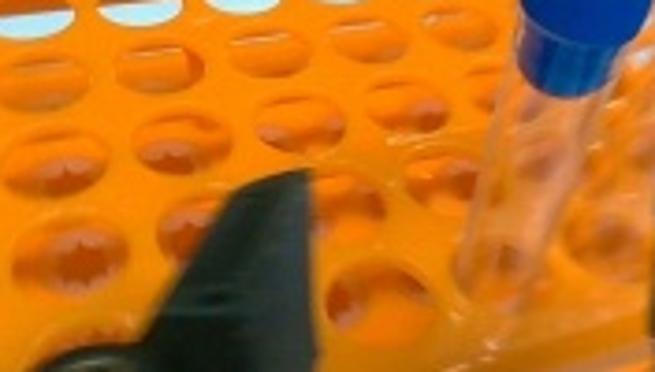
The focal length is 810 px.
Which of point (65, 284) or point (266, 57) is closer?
point (65, 284)

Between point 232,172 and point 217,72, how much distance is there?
0.028 meters

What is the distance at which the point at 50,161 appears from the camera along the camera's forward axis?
0.500ft

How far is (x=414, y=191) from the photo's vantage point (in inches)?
5.96

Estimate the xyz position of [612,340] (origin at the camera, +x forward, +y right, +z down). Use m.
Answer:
(0.134, 0.049, 0.026)

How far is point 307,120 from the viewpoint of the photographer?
16.3cm

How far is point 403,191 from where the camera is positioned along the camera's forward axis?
0.488 feet

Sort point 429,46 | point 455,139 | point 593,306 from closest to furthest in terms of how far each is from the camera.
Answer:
point 593,306
point 455,139
point 429,46

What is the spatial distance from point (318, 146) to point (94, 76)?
4.7 cm

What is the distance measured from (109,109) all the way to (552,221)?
0.087 m

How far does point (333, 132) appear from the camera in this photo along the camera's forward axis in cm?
16.1

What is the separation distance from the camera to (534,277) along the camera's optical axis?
0.437 feet

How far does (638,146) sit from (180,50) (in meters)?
0.097

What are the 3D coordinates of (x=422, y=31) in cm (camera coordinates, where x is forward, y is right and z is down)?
(18.4, 2.2, -3.5)

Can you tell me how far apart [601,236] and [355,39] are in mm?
72

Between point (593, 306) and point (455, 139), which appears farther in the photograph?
point (455, 139)

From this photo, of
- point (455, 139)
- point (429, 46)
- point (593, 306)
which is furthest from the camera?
point (429, 46)

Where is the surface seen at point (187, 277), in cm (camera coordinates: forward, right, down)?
(8.1, -1.3, 0.9)

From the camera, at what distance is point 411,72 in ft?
0.567

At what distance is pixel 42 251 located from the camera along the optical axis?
13.8 cm

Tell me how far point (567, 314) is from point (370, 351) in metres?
0.034

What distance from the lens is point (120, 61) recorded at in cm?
17.0
